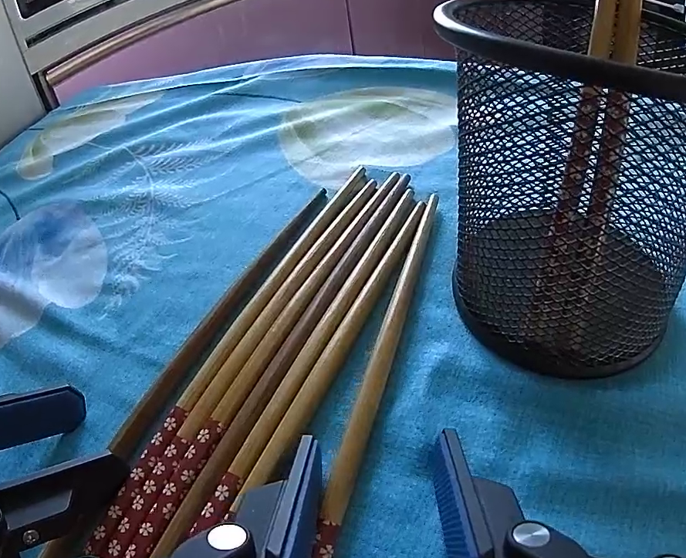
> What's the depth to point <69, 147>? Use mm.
The estimated depth of point <69, 147> from the camera is 363 millimeters.
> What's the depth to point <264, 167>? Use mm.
The estimated depth of point <264, 167> from the camera is 256 millimeters.
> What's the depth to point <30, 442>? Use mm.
The estimated depth of point <30, 442> from the camera is 133 millimeters.
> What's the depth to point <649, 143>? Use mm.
The estimated depth of point <649, 143> from the camera is 83 millimeters.
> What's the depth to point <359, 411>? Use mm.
The estimated depth of point <359, 411> from the camera is 134 millimeters.
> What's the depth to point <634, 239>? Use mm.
The estimated depth of point <634, 239> from the camera is 100 millimeters.
